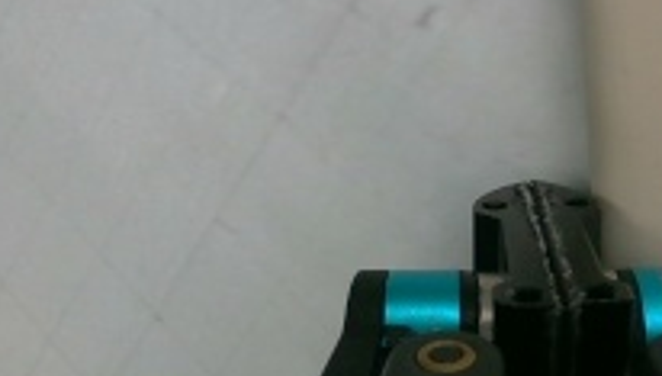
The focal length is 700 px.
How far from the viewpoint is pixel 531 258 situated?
8.0cm

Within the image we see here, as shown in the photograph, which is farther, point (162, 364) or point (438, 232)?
point (162, 364)

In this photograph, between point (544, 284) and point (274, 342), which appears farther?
point (274, 342)

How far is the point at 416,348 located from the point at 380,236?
0.167ft

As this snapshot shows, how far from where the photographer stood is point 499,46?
0.112 meters

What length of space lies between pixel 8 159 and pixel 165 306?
0.187ft

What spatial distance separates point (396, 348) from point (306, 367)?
59mm

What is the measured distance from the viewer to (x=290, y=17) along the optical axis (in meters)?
0.135

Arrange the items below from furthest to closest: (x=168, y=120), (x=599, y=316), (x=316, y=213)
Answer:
(x=168, y=120) > (x=316, y=213) > (x=599, y=316)

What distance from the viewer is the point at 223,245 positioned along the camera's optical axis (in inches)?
5.51

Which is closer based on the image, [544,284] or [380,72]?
[544,284]

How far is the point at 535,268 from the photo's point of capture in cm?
7.8

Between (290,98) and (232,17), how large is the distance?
0.071 feet

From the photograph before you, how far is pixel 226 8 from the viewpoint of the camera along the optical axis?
0.144 meters

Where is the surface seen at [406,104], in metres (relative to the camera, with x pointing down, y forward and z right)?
(-0.014, 0.121, 0.013)

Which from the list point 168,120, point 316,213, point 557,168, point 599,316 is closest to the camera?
point 599,316

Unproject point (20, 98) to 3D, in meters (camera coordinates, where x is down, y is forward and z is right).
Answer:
(-0.020, 0.173, -0.068)

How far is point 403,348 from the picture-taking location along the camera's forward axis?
0.072 meters

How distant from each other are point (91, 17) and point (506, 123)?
0.321 feet

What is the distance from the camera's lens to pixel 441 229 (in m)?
0.116

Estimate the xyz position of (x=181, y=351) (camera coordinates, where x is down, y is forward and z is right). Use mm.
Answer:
(32, 144, -29)

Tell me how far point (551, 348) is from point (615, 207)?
0.025m

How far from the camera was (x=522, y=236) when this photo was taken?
83 millimetres
